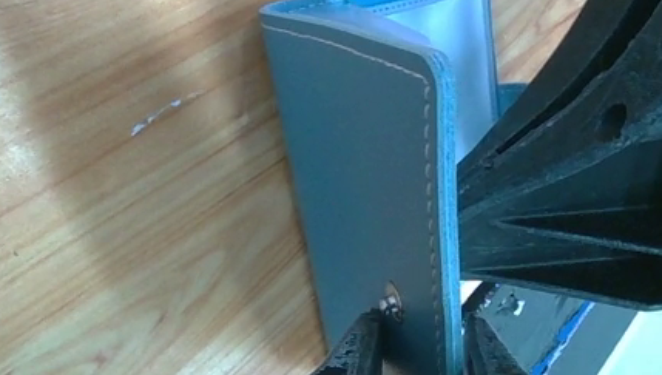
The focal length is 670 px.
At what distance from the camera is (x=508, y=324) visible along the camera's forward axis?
0.875 ft

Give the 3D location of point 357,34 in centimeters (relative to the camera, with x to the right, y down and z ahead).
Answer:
(0.5, -2.5, 11.3)

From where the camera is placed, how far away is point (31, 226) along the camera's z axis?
13.2 centimetres

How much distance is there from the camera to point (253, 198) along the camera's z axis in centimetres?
16.5

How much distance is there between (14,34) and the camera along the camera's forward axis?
12.5 centimetres

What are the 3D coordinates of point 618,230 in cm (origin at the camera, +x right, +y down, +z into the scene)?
(7.2, 1.1, 15.9)

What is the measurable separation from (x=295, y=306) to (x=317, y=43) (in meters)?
0.079

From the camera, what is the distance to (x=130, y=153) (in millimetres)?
142

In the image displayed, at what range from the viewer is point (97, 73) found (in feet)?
0.444

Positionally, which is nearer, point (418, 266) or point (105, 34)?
point (418, 266)

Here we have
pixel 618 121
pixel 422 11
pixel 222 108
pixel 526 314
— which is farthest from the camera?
pixel 526 314

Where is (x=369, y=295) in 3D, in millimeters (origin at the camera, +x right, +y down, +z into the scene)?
(8, 23, 141)

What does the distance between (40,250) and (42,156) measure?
0.018m

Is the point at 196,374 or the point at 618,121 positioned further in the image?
the point at 196,374

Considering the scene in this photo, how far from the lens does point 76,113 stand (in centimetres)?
13.4

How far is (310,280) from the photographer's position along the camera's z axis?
0.183 meters

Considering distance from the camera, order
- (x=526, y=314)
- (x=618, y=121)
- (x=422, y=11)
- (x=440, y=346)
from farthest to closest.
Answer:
(x=526, y=314), (x=422, y=11), (x=618, y=121), (x=440, y=346)

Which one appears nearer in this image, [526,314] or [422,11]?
[422,11]

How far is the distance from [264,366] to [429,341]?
0.074 m

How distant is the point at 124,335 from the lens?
0.487ft

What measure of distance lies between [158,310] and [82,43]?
5.8 cm

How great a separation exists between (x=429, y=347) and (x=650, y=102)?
0.212 feet

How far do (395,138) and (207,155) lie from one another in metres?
0.058
